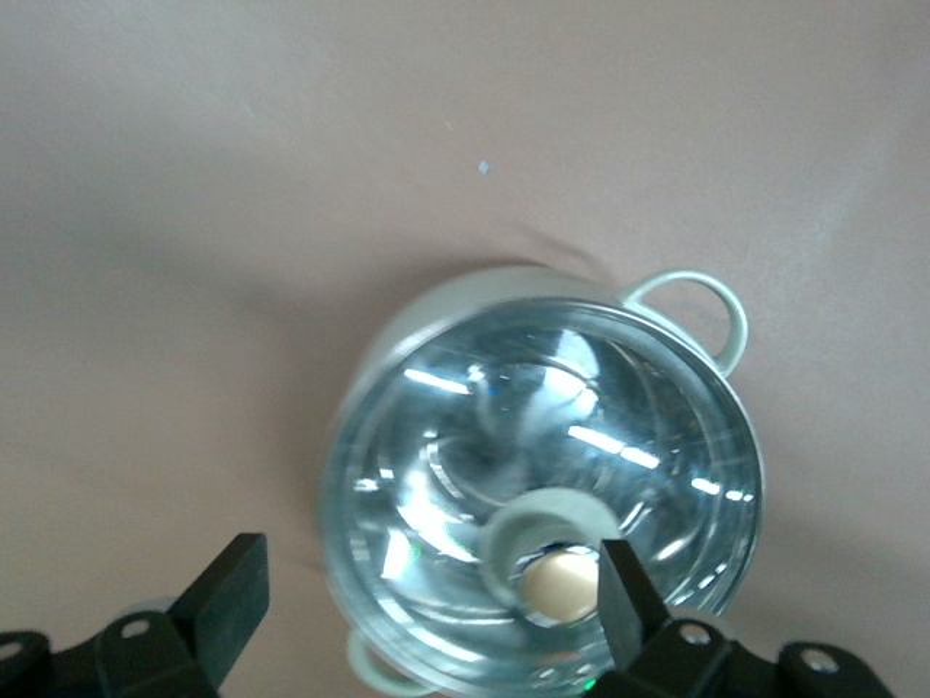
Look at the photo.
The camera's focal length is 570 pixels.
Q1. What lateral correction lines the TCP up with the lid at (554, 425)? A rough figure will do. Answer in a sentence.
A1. My estimate is 7 cm to the right.

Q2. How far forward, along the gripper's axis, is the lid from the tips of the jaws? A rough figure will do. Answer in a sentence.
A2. The lid is 24 cm ahead.

